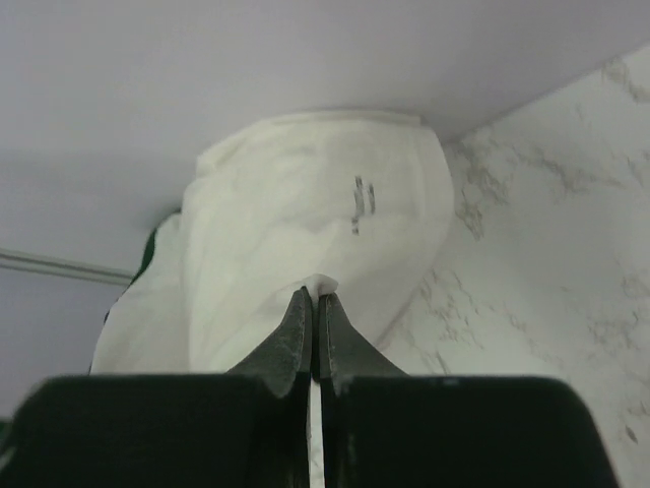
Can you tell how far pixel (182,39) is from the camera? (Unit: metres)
0.347 metres
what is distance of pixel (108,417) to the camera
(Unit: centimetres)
3.2 centimetres
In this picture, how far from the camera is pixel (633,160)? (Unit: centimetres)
36.9 centimetres
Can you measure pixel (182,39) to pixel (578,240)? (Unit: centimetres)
41.6 centimetres
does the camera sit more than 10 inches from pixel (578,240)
yes
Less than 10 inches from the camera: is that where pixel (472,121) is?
no
